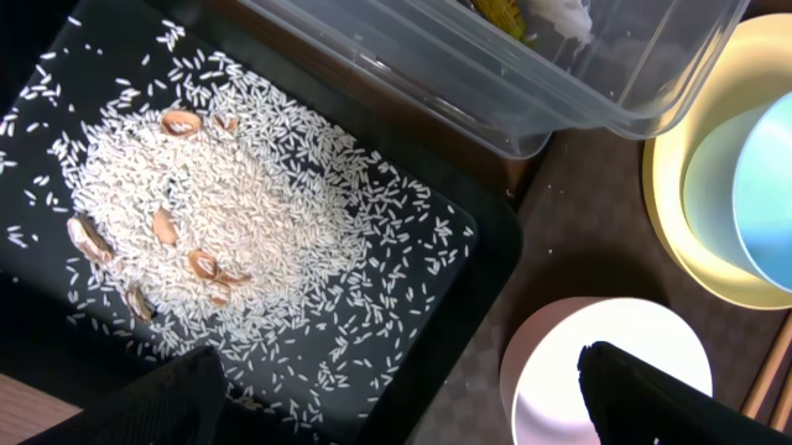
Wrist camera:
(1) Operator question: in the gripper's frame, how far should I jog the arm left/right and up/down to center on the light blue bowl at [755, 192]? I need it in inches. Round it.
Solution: right by 9 in; down by 1 in
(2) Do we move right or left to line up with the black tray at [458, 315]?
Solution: right
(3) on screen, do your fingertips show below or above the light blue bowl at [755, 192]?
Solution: below
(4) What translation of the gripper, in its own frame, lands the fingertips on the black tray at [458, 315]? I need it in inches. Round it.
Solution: right by 1 in; down by 3 in; forward by 5 in
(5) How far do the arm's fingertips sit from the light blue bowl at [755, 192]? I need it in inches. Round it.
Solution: about 12 in
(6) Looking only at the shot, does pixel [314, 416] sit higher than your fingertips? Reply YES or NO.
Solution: NO
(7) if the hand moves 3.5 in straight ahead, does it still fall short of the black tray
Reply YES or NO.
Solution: YES
